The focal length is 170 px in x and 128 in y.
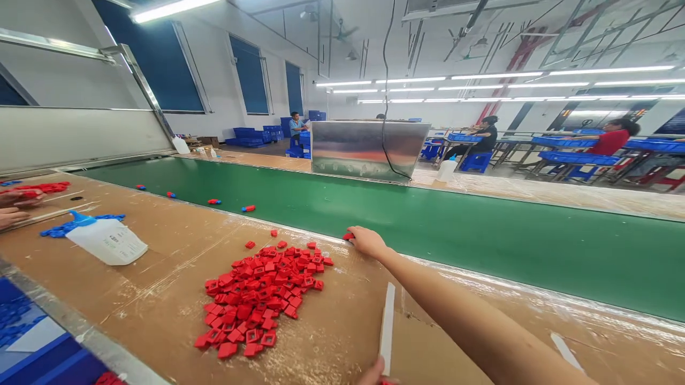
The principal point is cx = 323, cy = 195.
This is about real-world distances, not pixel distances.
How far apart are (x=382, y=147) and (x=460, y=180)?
1.996 ft

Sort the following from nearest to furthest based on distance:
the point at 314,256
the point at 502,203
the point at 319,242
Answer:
the point at 314,256
the point at 319,242
the point at 502,203

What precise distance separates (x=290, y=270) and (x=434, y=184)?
101.4cm

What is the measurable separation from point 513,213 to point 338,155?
85.6cm

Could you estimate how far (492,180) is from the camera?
3.529ft

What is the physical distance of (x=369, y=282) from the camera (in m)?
0.393

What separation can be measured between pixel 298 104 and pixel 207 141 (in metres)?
4.552

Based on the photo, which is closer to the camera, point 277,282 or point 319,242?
point 277,282

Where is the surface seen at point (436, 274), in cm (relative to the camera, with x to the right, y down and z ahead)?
(17.1, 15.8, 25.8)

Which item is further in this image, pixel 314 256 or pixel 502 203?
pixel 502 203

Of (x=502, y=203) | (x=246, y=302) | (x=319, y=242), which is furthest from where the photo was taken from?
(x=502, y=203)

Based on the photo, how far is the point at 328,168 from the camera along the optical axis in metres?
1.068

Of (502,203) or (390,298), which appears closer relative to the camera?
(390,298)

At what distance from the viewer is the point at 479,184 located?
0.993 metres

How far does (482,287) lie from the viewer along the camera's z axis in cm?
38.4

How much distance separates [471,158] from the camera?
3628mm

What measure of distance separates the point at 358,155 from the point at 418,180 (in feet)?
1.444

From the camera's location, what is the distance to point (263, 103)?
623.8 cm

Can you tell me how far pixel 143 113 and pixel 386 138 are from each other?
214.2 cm

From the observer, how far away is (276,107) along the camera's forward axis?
6659mm

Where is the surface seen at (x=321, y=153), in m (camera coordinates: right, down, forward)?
(-0.012, -0.337, 1.020)

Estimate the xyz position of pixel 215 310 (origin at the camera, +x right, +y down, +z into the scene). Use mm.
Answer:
(-206, 289, 325)

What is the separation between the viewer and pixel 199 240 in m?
0.528
